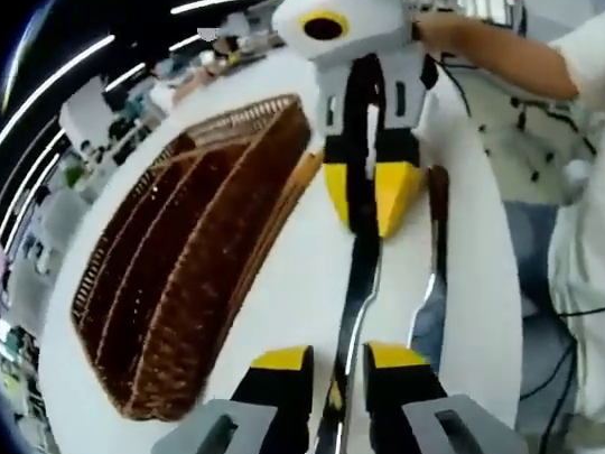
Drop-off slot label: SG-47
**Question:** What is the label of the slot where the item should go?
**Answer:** The item should go in the slot labelled SG-47.

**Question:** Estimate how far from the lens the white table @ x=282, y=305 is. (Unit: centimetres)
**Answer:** 15.3

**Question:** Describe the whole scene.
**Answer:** A white table holds a brown woven basket with long compartments, and thin metal utensils are beside it. Yellow-tipped gripper fingers reach in from the bottom edge, and another gripper with yellow tips comes in from the top. People and bright ceiling lights are blurred in the background.

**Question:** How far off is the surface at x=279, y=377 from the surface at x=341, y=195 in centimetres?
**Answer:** 11.5

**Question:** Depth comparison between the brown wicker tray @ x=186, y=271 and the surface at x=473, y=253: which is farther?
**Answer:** brown wicker tray @ x=186, y=271

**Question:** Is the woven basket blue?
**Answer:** No, it's brown.

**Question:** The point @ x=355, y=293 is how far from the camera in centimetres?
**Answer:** 13.9

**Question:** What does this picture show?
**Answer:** Two yellow-tipped grippers are working with thin metal utensils next to a brown divided basket on a white table.

